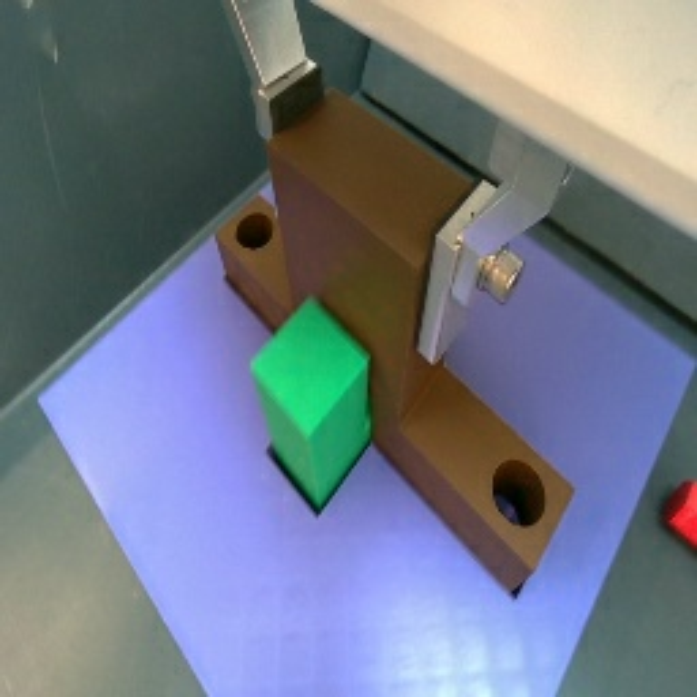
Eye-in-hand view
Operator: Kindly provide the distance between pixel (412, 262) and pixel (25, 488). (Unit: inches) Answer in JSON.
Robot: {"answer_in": 9.8}
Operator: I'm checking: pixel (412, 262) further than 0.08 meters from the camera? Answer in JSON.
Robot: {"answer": true}
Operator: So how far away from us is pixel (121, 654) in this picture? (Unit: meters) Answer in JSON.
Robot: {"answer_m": 0.206}
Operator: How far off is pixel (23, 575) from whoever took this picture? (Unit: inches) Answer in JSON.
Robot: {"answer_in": 8.7}
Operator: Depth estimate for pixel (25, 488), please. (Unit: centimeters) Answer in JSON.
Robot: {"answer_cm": 24.0}
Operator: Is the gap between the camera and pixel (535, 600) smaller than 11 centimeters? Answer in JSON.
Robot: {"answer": false}
